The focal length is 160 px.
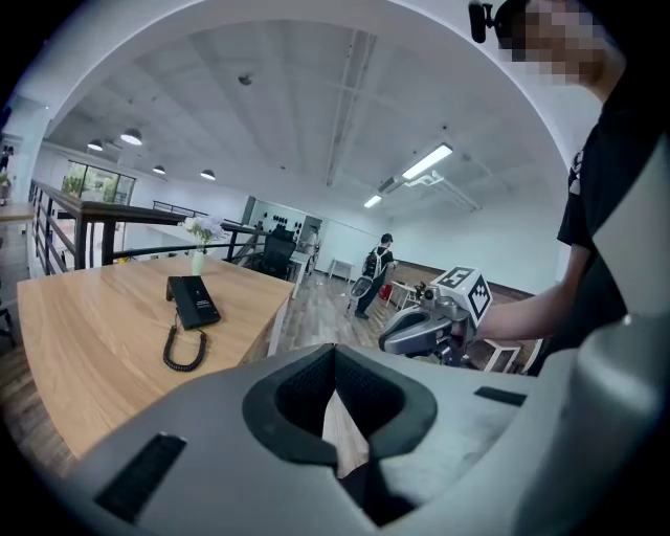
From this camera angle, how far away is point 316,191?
208.16 inches

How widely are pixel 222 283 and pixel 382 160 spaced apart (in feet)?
12.586

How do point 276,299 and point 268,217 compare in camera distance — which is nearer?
point 276,299

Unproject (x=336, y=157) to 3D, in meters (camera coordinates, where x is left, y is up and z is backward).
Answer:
(-0.064, 2.723, -3.424)

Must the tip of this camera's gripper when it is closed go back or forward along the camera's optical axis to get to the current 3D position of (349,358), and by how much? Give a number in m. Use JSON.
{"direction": "back", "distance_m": 0.021}

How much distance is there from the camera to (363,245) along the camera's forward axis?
573.5 centimetres

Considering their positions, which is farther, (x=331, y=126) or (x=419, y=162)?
(x=331, y=126)

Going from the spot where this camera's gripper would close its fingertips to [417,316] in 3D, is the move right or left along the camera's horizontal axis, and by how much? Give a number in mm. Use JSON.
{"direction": "right", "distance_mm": 129}

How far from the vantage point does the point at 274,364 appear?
2.75 inches

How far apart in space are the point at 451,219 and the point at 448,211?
23.2 cm

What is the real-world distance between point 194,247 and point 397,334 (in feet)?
4.960

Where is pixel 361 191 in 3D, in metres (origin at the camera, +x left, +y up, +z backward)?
(-0.941, 2.626, -5.020)

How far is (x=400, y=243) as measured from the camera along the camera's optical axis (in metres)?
4.915

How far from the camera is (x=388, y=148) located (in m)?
2.612

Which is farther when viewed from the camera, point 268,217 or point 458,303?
point 268,217

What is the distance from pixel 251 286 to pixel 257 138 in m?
4.440

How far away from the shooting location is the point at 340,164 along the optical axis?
3.721m

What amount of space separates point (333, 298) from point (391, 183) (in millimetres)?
2814

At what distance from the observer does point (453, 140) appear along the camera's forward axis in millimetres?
1616

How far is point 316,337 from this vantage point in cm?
187.9

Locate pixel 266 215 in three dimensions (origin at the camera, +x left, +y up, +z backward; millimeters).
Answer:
(2449, 1929, -5330)

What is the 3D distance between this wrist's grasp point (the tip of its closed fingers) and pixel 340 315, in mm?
2796

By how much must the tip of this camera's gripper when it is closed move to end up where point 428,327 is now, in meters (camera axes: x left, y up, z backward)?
(-0.123, -0.029, -0.083)

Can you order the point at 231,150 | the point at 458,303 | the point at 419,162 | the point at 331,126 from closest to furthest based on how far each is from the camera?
the point at 458,303 < the point at 419,162 < the point at 331,126 < the point at 231,150

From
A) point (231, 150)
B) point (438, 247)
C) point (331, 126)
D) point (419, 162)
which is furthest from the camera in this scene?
point (231, 150)

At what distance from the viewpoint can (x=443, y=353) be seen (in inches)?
8.07

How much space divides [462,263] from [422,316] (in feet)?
10.892
